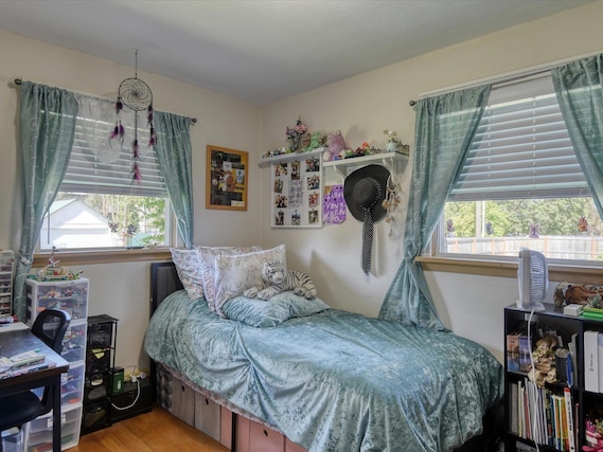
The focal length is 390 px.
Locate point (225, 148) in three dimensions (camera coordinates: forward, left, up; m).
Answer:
(3.63, 0.72, 0.73)

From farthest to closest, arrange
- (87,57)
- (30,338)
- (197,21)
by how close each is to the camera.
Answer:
(87,57)
(197,21)
(30,338)

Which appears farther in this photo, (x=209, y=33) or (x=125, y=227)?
(x=125, y=227)

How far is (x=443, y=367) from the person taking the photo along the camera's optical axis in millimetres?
1896

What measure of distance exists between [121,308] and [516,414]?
8.83 feet

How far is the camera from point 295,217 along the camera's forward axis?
11.8 ft

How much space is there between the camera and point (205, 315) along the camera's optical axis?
2.67m

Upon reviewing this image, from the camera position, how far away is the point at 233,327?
2.41 metres

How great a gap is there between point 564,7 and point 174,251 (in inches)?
119

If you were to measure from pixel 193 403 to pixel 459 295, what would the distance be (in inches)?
75.8

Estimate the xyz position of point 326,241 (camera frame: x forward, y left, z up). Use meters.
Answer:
(3.34, -0.22, -0.14)

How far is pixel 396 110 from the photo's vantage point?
288cm

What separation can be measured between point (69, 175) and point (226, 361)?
5.71 feet

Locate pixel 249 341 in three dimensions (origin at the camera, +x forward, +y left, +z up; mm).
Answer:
(2198, 296, -659)

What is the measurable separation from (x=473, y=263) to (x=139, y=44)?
2.64m

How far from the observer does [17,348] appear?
1.72 metres

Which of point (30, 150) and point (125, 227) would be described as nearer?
point (30, 150)

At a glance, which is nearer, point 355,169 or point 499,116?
point 499,116

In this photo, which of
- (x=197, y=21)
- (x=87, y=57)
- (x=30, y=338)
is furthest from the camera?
(x=87, y=57)

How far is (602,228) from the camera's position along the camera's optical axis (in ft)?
6.95

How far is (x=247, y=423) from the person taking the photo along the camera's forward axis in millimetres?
2215

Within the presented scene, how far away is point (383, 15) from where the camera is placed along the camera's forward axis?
88.2 inches

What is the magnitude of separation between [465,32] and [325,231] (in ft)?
5.77
